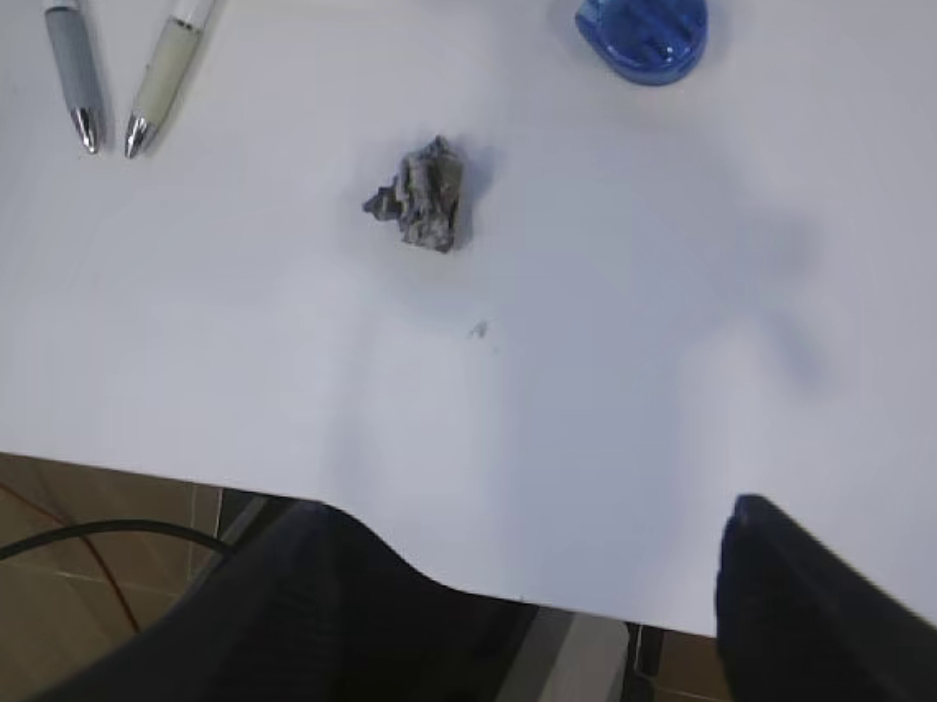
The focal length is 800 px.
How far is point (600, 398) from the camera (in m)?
0.286
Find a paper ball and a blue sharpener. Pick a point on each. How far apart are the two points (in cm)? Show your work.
Paper ball: pixel (424, 196), depth ~ 27.4 cm
Blue sharpener: pixel (641, 25), depth ~ 26.2 cm
Difference in the image plane ~ 8.9 cm
Depth difference = 27.4 - 26.2 = 1.2 cm
Total distance = sqrt(difference in the image plane**2 + depth difference**2) = sqrt(8.9**2 + 1.2**2) = 9.0 cm
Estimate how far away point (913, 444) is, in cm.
26.6
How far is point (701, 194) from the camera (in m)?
0.276
